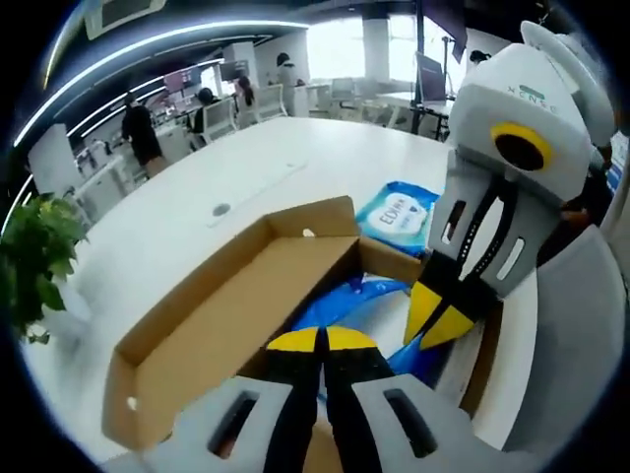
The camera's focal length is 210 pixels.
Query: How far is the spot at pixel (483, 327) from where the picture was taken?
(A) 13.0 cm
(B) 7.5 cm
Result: (A)
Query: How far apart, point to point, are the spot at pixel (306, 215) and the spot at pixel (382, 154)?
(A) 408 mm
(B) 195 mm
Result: (A)
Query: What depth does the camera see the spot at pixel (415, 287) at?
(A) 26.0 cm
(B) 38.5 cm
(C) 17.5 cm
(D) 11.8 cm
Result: (D)
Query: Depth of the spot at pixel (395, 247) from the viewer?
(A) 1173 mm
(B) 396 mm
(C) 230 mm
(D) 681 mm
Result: (C)
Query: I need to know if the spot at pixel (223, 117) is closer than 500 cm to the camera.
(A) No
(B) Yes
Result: (B)
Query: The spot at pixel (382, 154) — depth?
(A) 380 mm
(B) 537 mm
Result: (B)
